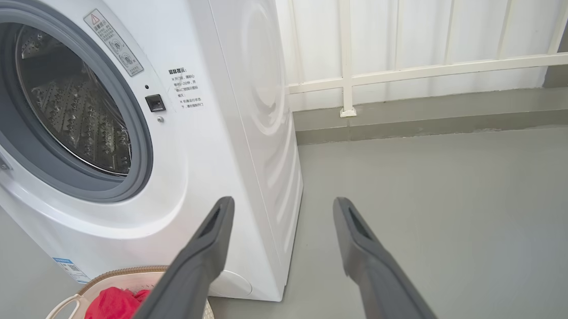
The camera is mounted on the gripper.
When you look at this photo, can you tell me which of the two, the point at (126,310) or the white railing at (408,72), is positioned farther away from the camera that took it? the white railing at (408,72)
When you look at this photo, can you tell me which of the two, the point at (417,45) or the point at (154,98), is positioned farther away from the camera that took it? the point at (417,45)
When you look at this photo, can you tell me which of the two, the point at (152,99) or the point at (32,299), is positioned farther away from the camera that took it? the point at (32,299)
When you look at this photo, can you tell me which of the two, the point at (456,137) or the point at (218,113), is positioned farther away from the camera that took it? the point at (456,137)
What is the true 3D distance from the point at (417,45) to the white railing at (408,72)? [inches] 5 inches
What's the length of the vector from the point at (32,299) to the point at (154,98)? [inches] 31 inches
